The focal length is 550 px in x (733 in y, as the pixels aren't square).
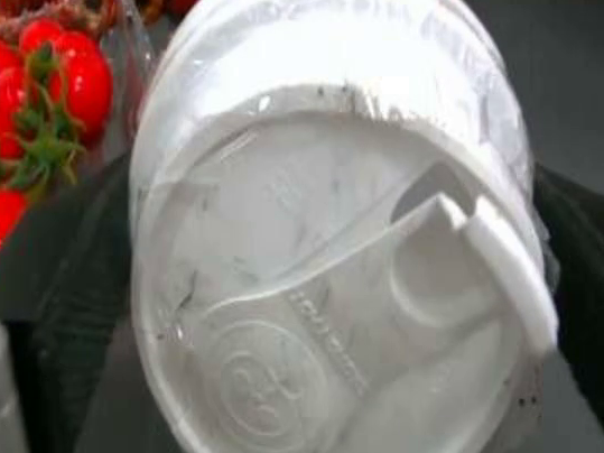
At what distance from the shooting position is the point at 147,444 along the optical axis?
0.156m

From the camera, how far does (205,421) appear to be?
0.109 m

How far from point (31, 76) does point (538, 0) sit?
0.266 metres

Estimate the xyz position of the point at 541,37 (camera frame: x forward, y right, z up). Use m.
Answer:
(0.269, 0.118, 0.070)

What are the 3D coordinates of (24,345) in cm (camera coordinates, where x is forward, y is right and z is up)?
(8.6, -4.5, -1.4)

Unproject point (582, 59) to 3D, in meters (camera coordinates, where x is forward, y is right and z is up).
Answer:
(0.251, 0.129, 0.058)

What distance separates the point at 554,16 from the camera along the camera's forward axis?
0.283 meters

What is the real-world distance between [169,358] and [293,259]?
29 mm

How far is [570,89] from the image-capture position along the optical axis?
23.7cm

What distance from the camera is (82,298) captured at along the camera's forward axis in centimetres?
9.8

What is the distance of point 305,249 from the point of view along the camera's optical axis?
9.5 cm

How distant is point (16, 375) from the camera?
87 mm

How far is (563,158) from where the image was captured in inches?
8.26

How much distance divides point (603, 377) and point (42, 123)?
0.736 ft

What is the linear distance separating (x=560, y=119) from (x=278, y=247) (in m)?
0.173

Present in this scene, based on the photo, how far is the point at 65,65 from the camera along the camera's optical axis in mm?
248
